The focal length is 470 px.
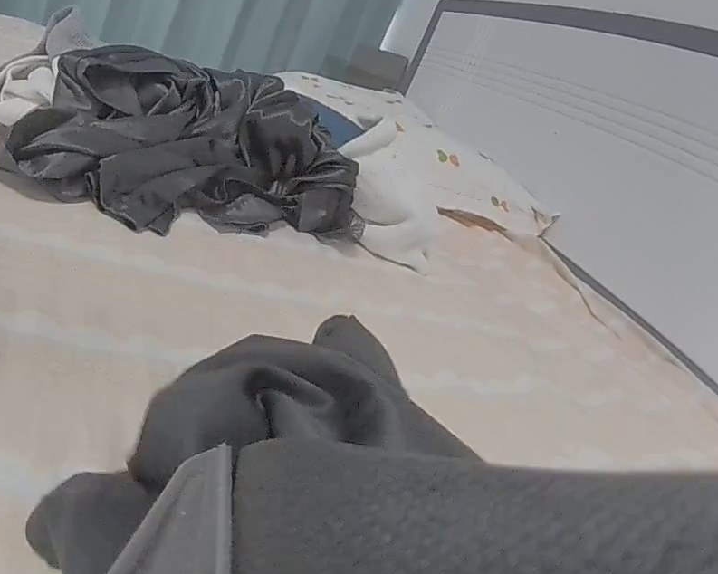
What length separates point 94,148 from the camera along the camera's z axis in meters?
0.275

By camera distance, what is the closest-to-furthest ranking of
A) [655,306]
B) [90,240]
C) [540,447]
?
1. [90,240]
2. [540,447]
3. [655,306]

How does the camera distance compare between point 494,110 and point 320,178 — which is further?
point 494,110

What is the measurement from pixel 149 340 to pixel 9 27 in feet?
3.023

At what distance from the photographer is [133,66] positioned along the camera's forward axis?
305mm

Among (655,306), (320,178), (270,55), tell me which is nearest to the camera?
(320,178)

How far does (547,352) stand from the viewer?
17.91 inches

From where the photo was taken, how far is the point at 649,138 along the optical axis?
691 millimetres

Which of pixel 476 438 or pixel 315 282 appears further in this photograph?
pixel 315 282

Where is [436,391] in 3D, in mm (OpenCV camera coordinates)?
(50, 66, 303)

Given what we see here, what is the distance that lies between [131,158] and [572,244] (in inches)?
28.29

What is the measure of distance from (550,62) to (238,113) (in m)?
0.762

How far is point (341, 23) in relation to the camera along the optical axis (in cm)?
150.3

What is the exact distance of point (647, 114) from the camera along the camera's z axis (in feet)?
2.282

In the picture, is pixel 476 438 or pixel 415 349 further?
pixel 415 349

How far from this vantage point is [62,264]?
0.219 meters

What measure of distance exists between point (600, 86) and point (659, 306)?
0.395 m

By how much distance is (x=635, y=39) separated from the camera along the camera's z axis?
71.8cm

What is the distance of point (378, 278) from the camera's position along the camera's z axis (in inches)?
16.46

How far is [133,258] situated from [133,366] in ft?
0.312

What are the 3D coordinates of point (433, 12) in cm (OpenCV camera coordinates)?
(26.3, -82.3, 131.6)

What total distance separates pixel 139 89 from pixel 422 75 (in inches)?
43.00

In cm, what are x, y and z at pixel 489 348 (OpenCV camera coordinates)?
(10.8, 5.1, 39.7)
